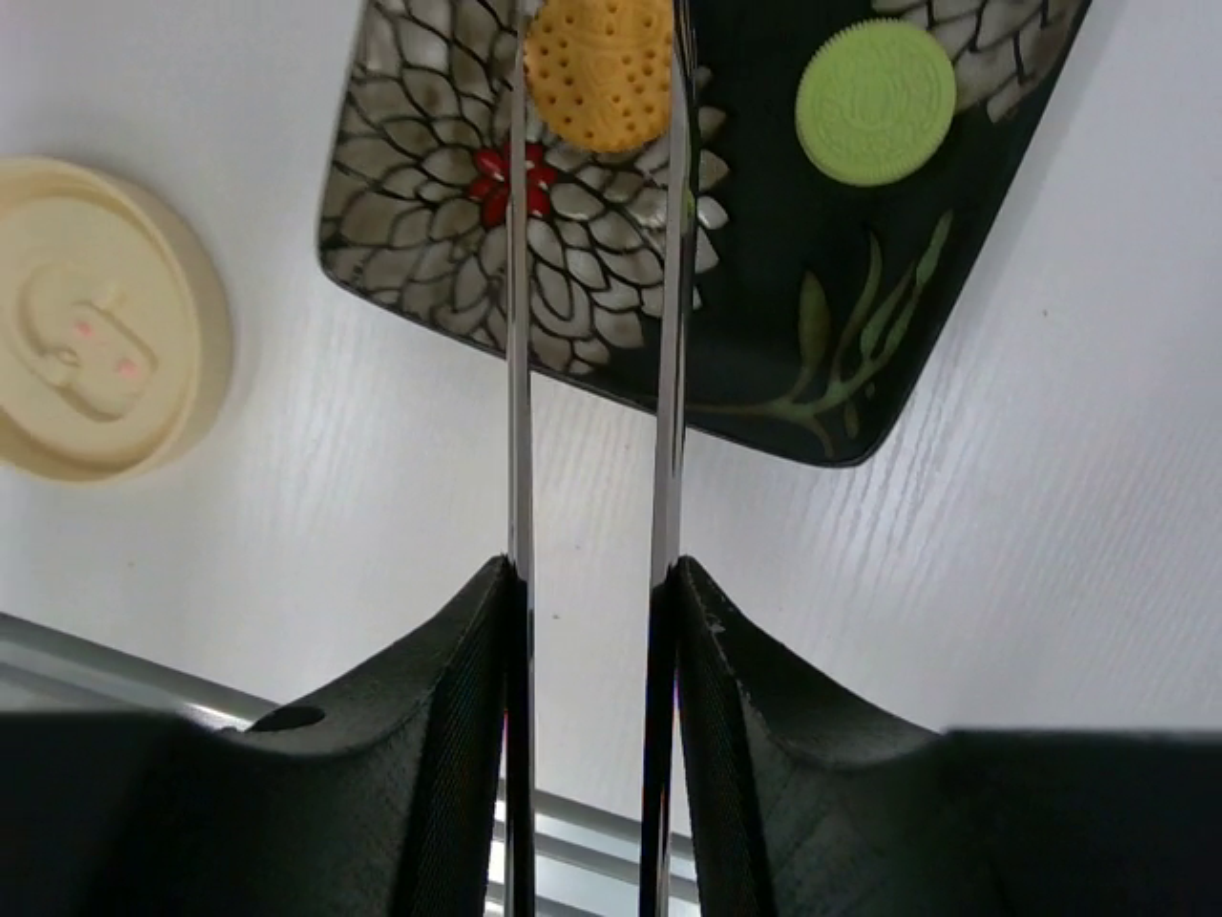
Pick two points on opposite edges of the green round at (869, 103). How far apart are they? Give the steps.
Real size ≈ 4.5 cm
Opposite edges: (795, 103), (955, 103)
Size in pixels = 955 - 795 = 160 px
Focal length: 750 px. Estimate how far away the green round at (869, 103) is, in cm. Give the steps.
Distance = focal length × real size / size in pixels = 750 × 4.5 / 160 = 21.1 cm
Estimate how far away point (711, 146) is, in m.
0.23
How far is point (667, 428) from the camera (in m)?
0.25
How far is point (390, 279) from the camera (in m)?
0.24
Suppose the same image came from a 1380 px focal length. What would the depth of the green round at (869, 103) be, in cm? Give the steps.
Distance = focal length × real size / size in pixels = 1380 × 4.5 / 160 = 38.8 cm
